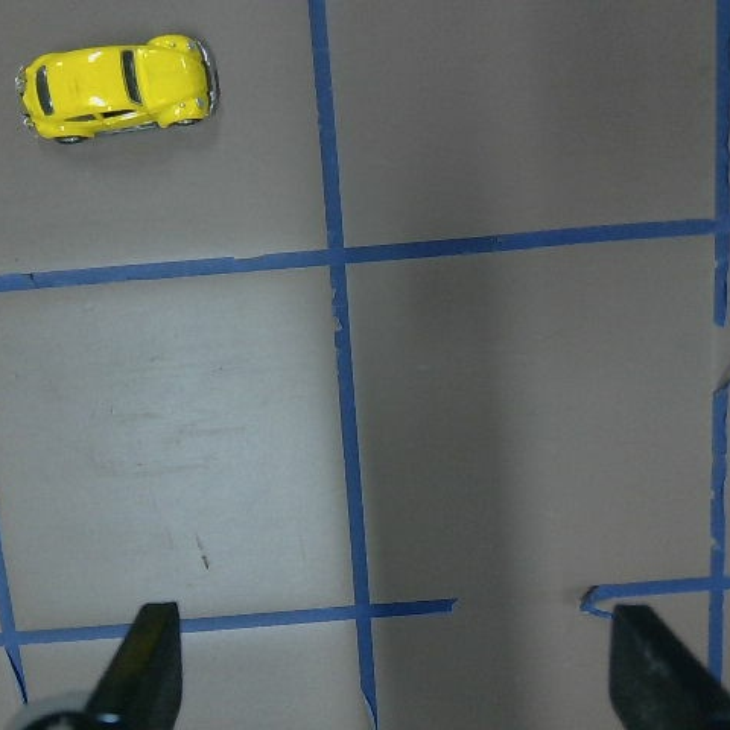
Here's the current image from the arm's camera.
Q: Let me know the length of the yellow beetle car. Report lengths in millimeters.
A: 114
